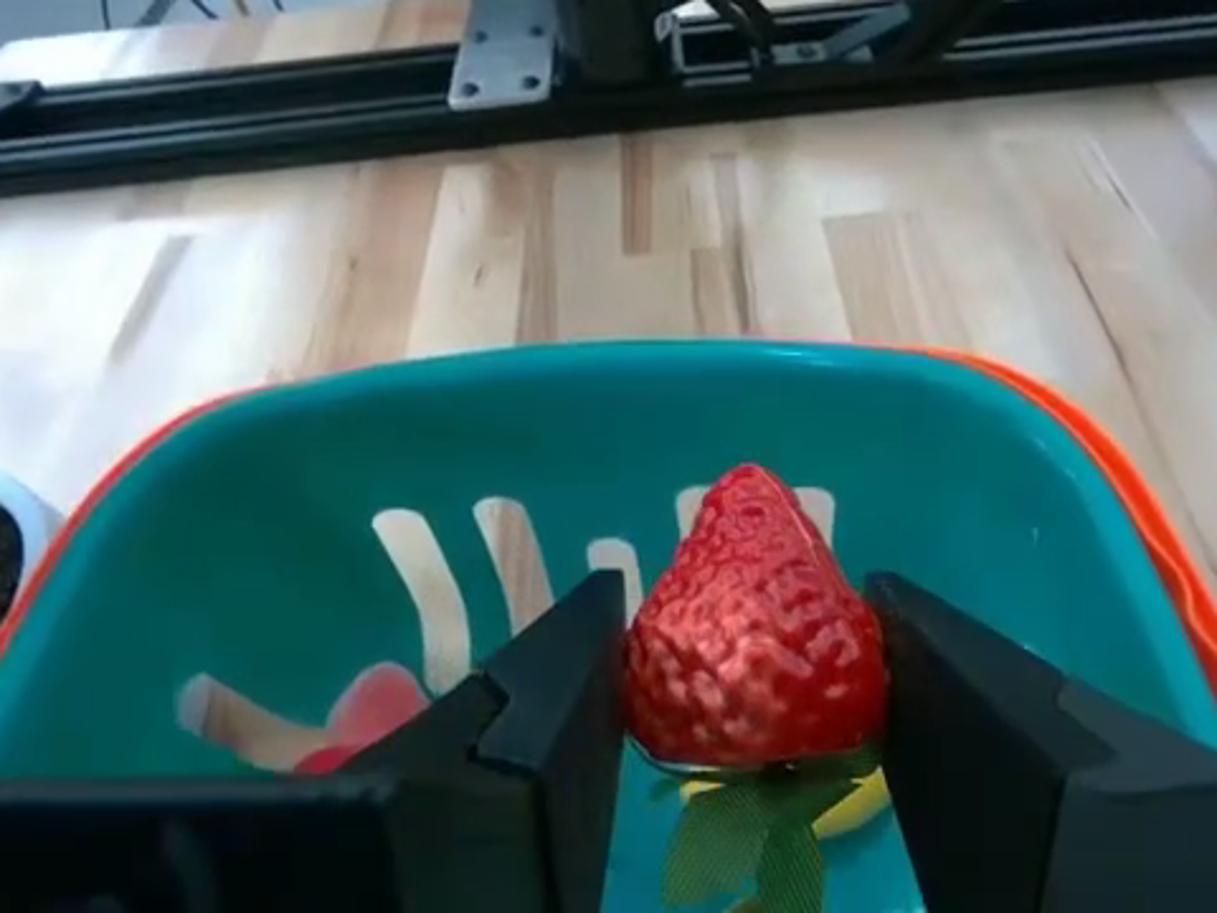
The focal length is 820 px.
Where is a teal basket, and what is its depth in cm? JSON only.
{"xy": [221, 574], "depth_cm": 19.9}
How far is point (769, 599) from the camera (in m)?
0.090
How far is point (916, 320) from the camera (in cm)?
31.6
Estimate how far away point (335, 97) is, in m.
0.433
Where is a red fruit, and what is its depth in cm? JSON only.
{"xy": [751, 637], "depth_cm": 8.7}
